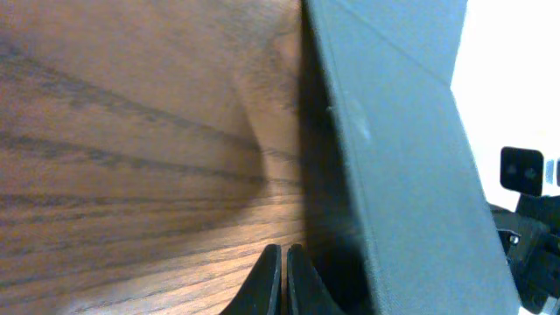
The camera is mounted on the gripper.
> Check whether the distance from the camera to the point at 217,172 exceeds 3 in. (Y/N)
Y.
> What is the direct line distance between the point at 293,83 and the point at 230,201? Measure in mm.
Around 54 mm.
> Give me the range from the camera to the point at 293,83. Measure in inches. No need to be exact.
Around 5 in.
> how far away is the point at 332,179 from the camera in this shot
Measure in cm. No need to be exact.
Around 15 cm.
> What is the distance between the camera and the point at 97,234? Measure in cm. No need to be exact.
Around 8 cm.
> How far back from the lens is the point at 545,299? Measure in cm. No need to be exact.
Around 21 cm.
